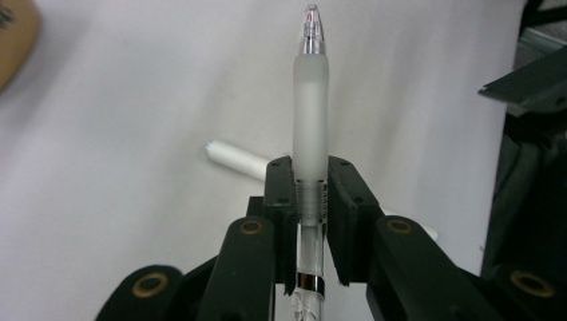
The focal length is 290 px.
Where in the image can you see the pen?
[310,121]

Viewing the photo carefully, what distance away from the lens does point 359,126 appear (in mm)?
195

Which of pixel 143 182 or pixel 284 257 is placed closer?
pixel 284 257

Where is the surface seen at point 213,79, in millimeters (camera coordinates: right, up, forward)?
(-46, 53, 190)

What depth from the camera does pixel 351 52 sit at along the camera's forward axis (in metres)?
0.209

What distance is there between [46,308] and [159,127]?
4.32 inches

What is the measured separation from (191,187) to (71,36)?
12.7 cm

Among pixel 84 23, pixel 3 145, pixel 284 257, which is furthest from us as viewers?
pixel 84 23

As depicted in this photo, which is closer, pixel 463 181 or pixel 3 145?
pixel 3 145

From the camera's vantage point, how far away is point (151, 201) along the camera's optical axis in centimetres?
16.6

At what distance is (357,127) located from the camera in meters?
0.195

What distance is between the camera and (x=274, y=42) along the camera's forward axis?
0.203 m

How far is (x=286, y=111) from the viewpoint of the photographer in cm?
19.1

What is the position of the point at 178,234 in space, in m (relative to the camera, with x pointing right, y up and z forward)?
(-0.059, -0.042, 0.164)

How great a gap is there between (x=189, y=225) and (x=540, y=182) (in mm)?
239

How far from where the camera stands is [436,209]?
18.7cm

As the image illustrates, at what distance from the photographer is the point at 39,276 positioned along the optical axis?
149 mm

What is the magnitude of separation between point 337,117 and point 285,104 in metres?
0.036
